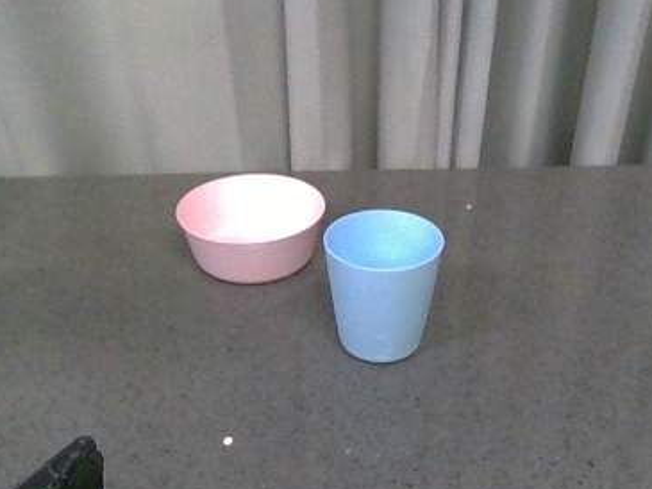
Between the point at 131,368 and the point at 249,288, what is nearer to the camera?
the point at 131,368

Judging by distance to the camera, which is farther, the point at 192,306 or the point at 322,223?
the point at 322,223

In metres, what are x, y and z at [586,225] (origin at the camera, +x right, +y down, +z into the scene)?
(0.233, -0.016, 0.634)

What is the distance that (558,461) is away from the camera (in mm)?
391

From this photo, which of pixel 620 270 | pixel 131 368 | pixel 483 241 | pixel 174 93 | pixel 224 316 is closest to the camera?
pixel 131 368

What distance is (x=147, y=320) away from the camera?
1.696 feet

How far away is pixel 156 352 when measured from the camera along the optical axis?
0.48 meters

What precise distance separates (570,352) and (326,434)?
0.599ft

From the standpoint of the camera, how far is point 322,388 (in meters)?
0.45

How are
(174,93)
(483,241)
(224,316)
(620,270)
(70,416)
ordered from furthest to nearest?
(174,93)
(483,241)
(620,270)
(224,316)
(70,416)

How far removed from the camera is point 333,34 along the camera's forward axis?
67.1cm

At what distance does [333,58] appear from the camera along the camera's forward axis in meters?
0.68

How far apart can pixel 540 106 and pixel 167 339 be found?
17.57 inches

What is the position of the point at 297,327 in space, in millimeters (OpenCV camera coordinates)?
(-20, 60, 505)

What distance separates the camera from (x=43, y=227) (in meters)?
0.64

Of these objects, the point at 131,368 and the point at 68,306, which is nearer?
the point at 131,368

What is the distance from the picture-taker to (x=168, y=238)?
62.3 centimetres

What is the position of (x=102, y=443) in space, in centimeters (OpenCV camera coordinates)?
(-13.1, 11.7, 40.9)

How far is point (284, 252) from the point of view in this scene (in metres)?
0.54

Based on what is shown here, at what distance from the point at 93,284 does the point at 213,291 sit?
9.7cm

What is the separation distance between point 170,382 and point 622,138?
53.5 centimetres

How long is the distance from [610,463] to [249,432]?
0.679 feet

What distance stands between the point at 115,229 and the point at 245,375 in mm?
244
